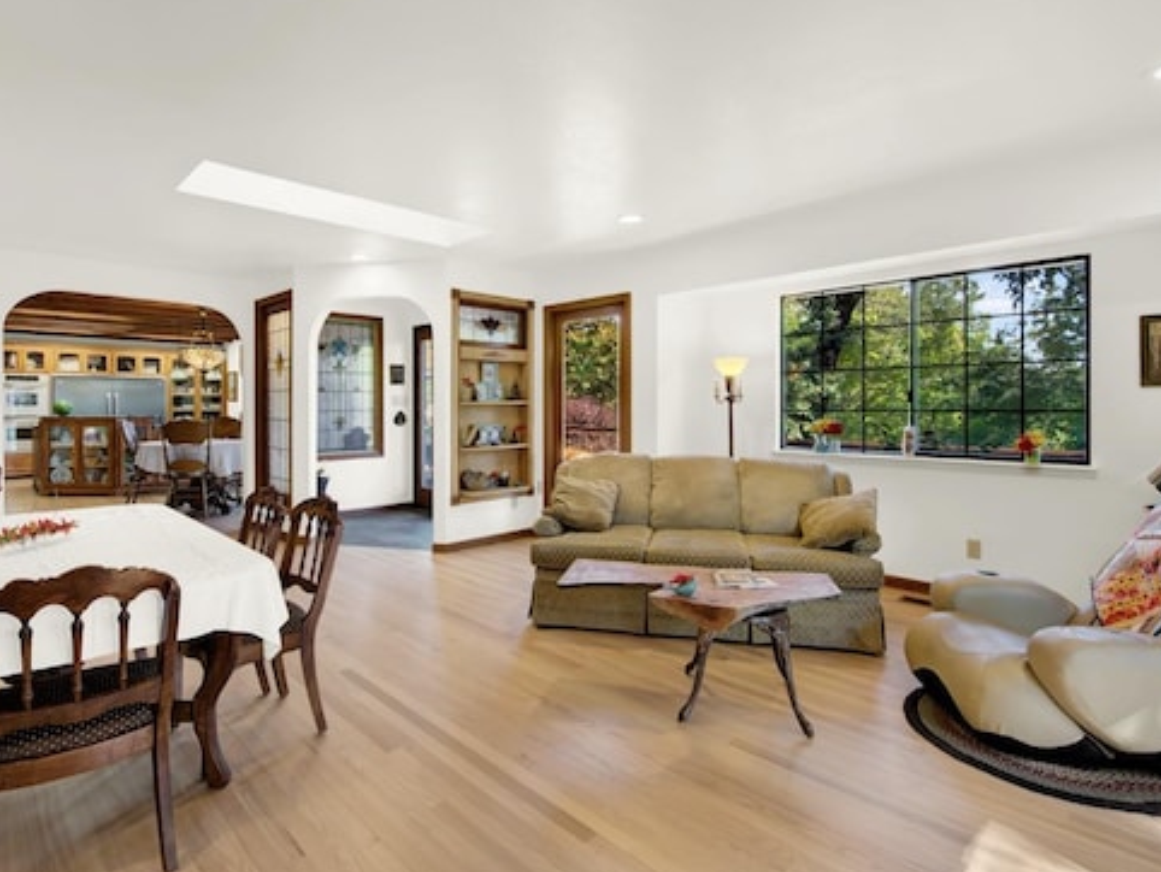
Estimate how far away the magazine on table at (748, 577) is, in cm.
294.1
